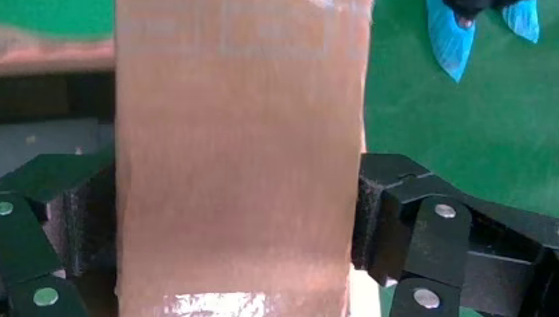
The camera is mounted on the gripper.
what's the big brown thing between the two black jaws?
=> it's a cardboard box.
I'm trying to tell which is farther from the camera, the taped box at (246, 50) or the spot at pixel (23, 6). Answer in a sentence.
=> The spot at pixel (23, 6) is further away.
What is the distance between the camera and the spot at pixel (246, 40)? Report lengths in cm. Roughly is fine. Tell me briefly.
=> 11 centimeters, roughly.
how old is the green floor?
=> i can't tell how old the floor is from a photo.
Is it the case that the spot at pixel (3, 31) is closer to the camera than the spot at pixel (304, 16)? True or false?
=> False.
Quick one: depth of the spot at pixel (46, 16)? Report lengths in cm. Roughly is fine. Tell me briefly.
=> 53 centimeters from the camera.
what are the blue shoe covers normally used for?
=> keeping dirt from shoes off the floor
